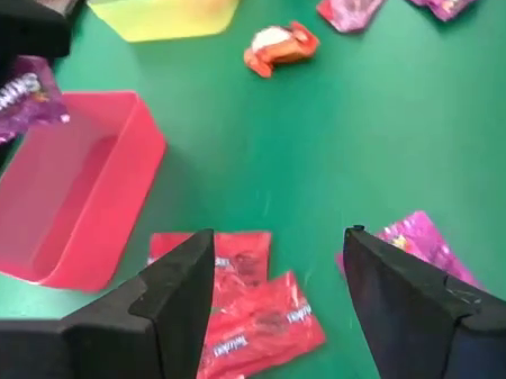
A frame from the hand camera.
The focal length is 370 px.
> If you sort the magenta packet at column 27, row 105 and the red packet at column 264, row 330 by negative x ascending, which is at index 0, the red packet at column 264, row 330 or the magenta packet at column 27, row 105?
(A) the red packet
(B) the magenta packet
(A) the red packet
> Which sideways error, left or right from the camera's view, does the magenta packet at column 27, row 105 have when the gripper is the reference?
(A) left
(B) right
(A) left
> If pixels are streamed from the bottom row upward, does the magenta packet at column 27, row 105 arrive before the red packet at column 264, row 330?
(A) yes
(B) no
(B) no
